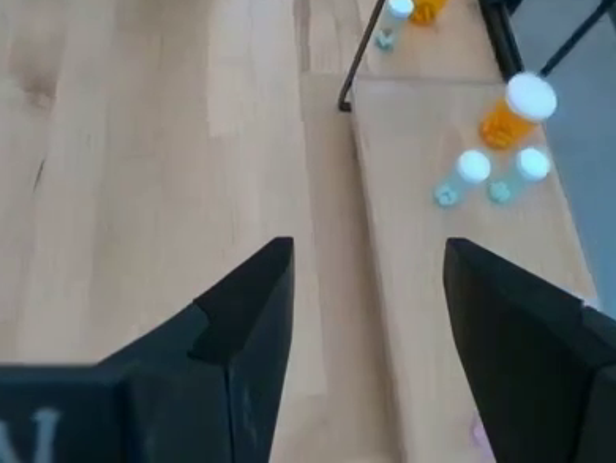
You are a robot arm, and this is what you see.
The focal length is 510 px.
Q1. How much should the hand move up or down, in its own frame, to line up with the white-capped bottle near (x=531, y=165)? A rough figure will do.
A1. Go 9 cm down.

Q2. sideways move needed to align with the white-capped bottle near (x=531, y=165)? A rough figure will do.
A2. Estimate: 16 cm right.

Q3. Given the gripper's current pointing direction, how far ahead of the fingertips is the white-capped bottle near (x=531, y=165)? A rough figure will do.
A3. 29 cm.

